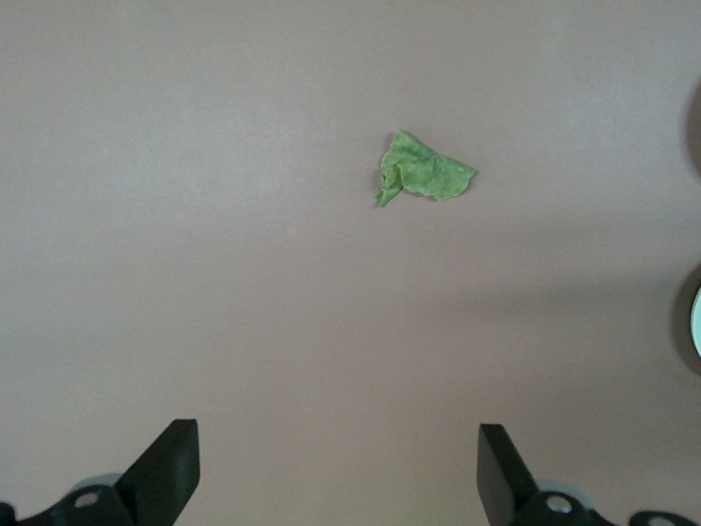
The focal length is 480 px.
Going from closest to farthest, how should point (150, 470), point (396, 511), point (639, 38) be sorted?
point (150, 470), point (639, 38), point (396, 511)

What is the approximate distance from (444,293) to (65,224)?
51.4 centimetres

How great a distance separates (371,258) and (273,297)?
0.468 feet

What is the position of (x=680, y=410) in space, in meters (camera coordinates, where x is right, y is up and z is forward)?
(0.461, -0.205, 0.637)

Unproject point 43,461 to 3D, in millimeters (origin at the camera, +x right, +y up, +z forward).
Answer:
(-448, -290, 703)

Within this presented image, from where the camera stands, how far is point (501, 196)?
60.7 cm

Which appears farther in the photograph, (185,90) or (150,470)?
(185,90)

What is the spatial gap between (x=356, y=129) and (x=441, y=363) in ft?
1.089

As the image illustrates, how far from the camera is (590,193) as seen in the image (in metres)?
0.600

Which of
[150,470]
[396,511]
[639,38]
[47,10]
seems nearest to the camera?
[150,470]

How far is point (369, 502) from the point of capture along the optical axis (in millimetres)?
685

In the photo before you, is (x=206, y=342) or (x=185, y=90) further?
(x=206, y=342)

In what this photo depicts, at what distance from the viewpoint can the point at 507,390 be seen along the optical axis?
0.647 metres

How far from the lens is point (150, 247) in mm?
644

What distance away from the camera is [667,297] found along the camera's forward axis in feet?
2.016

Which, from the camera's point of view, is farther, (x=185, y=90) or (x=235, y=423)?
(x=235, y=423)

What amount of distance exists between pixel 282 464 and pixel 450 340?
0.301 meters

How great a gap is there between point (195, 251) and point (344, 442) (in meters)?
0.336

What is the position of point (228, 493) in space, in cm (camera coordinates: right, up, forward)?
(-17.8, -33.8, 69.6)

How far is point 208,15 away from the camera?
594mm

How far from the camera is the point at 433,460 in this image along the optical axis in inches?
26.35

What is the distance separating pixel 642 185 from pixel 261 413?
1.957 feet

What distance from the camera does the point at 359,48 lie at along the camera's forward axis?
1.935 feet
